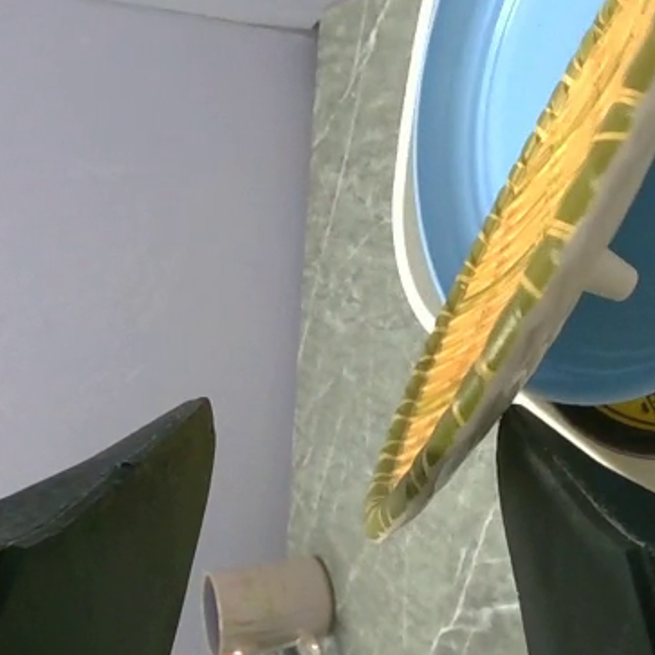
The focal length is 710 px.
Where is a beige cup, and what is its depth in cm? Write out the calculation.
Location: (267, 607)
Edges: (204, 623), (332, 623)
Apparent size = 332 - 204 = 128 px
True size ≈ 13.1 cm
Distance from the camera = focal length × true size / apparent size = 710 × 13.1 / 128 = 72.7 cm
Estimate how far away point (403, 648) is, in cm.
58.1
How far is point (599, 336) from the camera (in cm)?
19.8
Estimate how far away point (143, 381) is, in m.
0.76
